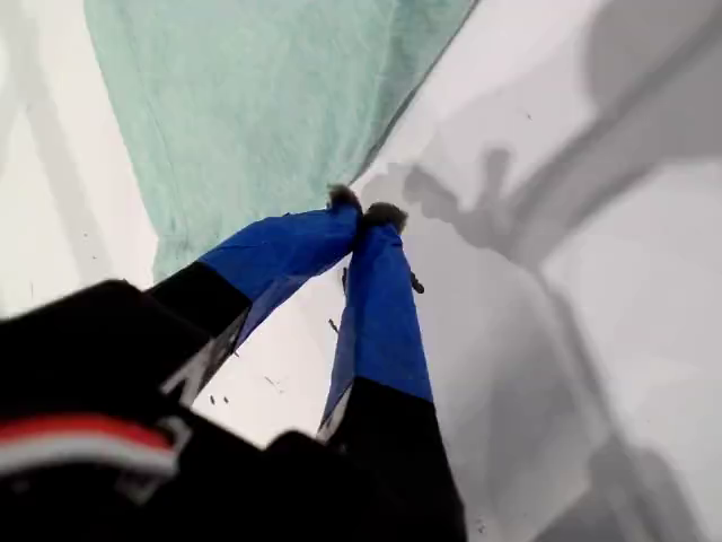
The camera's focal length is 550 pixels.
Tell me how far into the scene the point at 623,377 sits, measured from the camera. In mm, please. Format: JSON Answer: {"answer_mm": 152}
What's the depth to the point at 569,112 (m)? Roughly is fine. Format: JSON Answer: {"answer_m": 0.15}
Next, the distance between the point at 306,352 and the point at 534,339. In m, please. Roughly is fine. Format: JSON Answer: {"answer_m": 0.09}
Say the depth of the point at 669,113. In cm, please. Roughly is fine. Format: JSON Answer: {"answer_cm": 13}
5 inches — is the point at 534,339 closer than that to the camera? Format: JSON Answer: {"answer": false}
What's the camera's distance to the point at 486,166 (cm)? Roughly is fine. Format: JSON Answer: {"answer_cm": 16}
